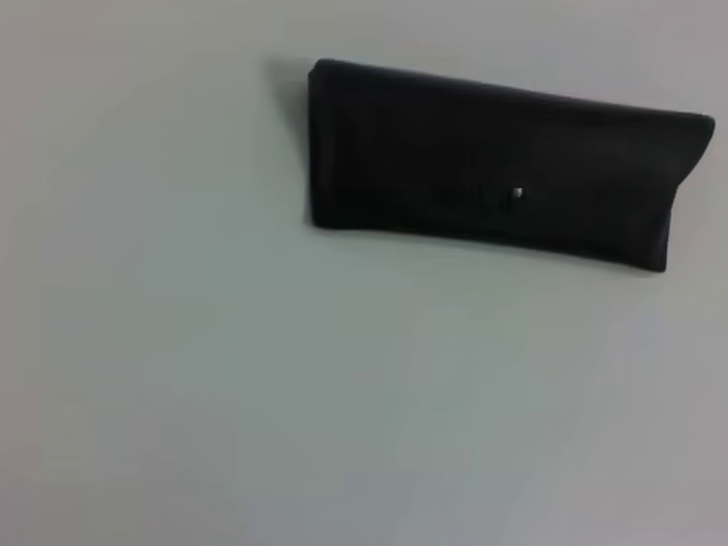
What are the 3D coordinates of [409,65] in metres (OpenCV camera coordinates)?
(0.020, -0.094, 0.421)

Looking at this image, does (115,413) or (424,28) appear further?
(424,28)

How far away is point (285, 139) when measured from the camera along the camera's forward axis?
1.325ft

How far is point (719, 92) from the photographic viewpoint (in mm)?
450

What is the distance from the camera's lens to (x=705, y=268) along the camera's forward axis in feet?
1.424

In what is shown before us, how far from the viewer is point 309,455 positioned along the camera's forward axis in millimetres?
385

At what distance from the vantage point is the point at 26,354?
0.370 meters

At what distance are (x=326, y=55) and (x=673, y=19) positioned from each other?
170mm

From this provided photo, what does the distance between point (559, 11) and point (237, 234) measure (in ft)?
0.607

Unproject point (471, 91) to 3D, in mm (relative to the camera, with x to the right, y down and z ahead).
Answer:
(45, -75, 387)

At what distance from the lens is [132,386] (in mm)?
376

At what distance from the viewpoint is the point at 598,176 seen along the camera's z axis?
0.401m

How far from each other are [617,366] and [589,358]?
13mm

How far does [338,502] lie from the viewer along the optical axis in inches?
15.14

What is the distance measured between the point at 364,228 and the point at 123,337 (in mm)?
111

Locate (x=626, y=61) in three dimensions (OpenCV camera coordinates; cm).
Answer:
(12.3, -9.9, 44.2)

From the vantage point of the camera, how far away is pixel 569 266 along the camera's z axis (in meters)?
0.421

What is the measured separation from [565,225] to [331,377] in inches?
4.73

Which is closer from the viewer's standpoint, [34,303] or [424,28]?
[34,303]

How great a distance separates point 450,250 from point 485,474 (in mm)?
97
